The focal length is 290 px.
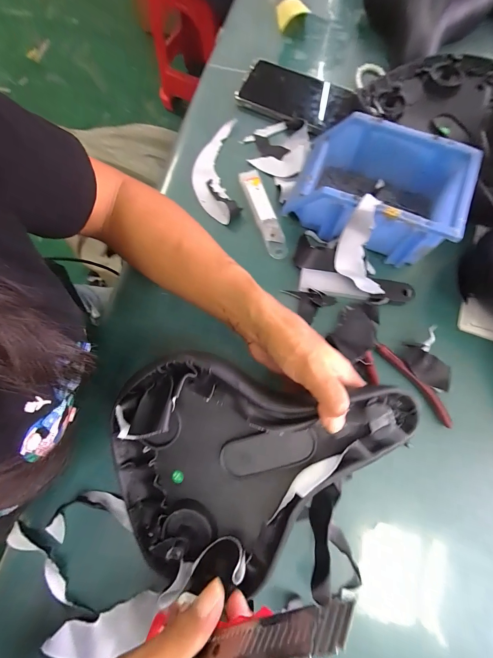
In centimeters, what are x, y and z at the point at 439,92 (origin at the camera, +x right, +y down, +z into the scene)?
(25.4, -31.1, 38.6)

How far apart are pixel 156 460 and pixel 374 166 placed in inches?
16.52

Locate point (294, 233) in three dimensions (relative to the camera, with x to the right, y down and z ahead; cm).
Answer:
(6.3, -12.4, 38.1)

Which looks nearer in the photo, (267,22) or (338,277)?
(338,277)

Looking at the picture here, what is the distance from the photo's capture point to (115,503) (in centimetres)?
28.2

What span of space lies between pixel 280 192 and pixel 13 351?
33.3 centimetres

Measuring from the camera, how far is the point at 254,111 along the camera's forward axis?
427mm

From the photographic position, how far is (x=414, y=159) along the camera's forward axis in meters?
0.349

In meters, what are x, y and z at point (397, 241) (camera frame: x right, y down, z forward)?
(0.167, -0.097, 0.325)

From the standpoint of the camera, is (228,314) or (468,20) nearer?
(228,314)

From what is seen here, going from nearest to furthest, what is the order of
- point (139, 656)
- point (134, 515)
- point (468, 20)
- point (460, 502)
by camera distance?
point (139, 656), point (134, 515), point (460, 502), point (468, 20)

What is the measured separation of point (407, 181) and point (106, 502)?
1.642 ft

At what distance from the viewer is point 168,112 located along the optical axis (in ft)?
4.960

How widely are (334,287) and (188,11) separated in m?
1.408

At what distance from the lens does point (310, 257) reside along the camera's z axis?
343 millimetres

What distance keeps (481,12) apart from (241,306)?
660mm

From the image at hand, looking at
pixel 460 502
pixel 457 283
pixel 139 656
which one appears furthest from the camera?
pixel 457 283

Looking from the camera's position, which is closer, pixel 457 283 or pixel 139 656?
pixel 139 656

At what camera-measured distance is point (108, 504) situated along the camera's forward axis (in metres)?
0.281

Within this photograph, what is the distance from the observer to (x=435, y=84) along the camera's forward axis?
0.386 meters

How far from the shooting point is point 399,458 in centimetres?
29.2

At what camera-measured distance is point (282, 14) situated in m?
0.512

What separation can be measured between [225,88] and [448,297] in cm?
43.2
